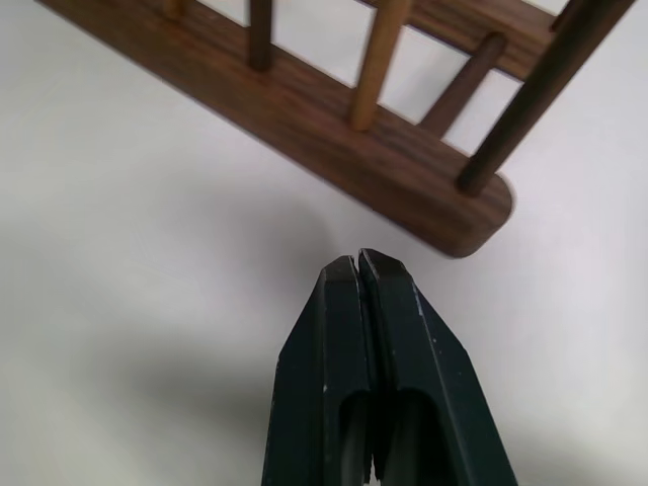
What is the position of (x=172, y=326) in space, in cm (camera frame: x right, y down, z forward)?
(-3.9, 2.2, 10.5)

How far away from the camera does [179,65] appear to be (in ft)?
0.459

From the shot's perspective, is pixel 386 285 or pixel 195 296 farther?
pixel 195 296

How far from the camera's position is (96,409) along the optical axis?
94 millimetres

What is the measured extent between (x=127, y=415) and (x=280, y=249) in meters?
0.058

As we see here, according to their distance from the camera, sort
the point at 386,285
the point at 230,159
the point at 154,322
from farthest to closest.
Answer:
the point at 230,159, the point at 154,322, the point at 386,285

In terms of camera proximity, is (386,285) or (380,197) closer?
(386,285)

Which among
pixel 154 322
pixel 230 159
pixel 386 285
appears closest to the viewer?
pixel 386 285

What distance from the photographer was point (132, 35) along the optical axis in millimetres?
145

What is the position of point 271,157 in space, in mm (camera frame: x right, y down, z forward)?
(-16, -29, 136)

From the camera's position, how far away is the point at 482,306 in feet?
0.388

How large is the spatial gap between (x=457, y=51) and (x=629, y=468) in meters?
0.166

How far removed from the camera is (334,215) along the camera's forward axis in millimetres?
128

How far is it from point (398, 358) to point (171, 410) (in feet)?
0.207

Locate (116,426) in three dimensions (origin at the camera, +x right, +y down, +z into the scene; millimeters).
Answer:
(-47, 43, 93)

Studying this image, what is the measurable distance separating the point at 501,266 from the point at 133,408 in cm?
11.2

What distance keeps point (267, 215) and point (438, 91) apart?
0.307 ft

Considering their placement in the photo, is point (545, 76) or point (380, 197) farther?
point (380, 197)

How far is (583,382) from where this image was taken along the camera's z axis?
0.110 metres

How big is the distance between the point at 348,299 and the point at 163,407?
5.7 cm

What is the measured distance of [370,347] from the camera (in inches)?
2.67

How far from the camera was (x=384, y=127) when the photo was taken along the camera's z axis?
0.411ft

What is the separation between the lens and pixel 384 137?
0.124 m
